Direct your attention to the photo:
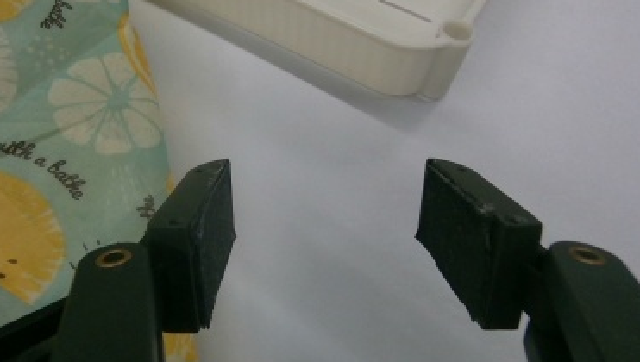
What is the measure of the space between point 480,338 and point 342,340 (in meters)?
0.050

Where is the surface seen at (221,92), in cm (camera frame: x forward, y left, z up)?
(19.4, 5.2, 4.7)

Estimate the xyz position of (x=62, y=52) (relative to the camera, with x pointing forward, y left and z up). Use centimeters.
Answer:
(12.6, 8.9, 4.5)

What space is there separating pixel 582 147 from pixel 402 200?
95 mm

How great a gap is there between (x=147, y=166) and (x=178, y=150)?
4.6cm

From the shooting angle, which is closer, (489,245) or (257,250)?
(489,245)

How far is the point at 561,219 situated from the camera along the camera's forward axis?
0.163m

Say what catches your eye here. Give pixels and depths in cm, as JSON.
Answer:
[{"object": "cloth", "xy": [26, 99], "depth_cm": 11.7}]

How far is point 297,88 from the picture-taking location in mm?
197

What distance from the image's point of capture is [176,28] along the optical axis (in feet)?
0.713

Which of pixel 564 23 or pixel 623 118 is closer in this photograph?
pixel 623 118

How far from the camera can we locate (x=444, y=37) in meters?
0.165

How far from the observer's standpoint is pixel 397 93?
0.632 feet

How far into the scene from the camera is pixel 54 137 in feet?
0.389

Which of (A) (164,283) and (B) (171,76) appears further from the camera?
(B) (171,76)

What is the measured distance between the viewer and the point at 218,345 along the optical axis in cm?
13.4

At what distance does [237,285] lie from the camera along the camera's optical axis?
14.5 cm

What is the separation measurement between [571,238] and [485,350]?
6.3 centimetres
